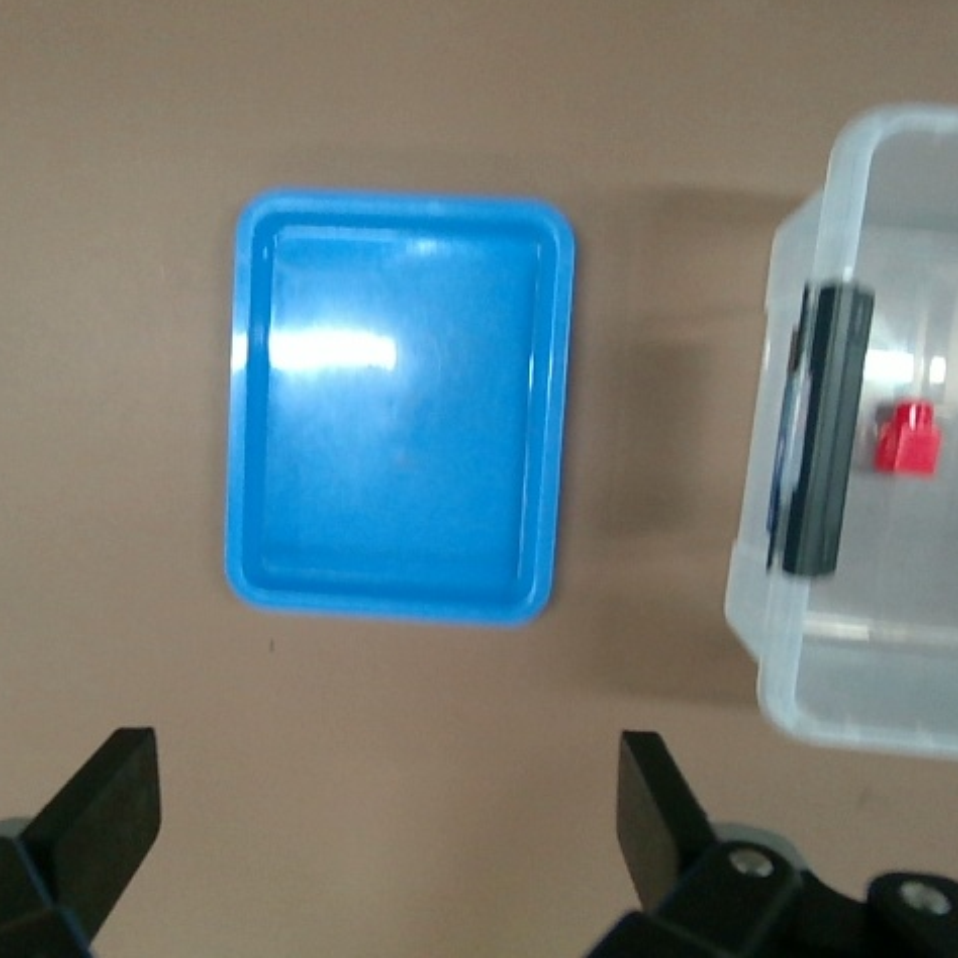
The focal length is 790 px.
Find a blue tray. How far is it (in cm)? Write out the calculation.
Pixel: (401, 322)
Endpoints: (385, 615), (407, 197)
Apparent span = sqrt((407 - 385)^2 + (615 - 197)^2) = 419 px
Physical span ≈ 33.2 cm
Depth = focal length * physical span / apparent span = 790 * 33.2 / 419 = 62.6 cm
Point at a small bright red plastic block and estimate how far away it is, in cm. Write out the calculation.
Pixel: (908, 443)
Endpoints: (904, 473), (916, 401)
Apparent span = sqrt((916 - 904)^2 + (473 - 401)^2) = 73 px
Physical span ≈ 5.7 cm
Depth = focal length * physical span / apparent span = 790 * 5.7 / 73 = 61.7 cm
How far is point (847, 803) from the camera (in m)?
0.669
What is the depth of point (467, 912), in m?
0.692
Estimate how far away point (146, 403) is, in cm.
65.8
